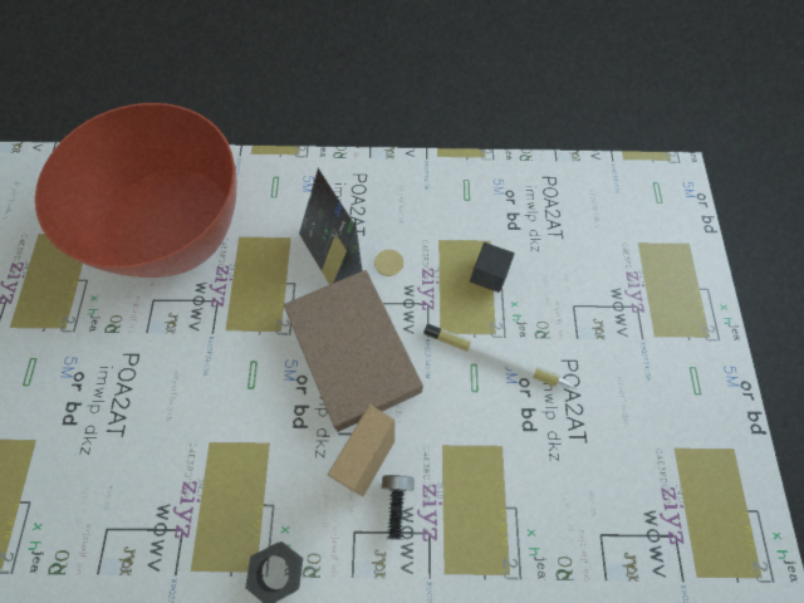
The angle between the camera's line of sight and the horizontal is 68 degrees.
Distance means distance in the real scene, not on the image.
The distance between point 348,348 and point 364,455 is 11.2 cm.
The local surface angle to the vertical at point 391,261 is 90 degrees.
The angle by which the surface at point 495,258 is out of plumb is 90 degrees.
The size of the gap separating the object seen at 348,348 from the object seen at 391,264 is 1.2 cm.
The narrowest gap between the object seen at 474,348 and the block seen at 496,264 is 4.8 cm.
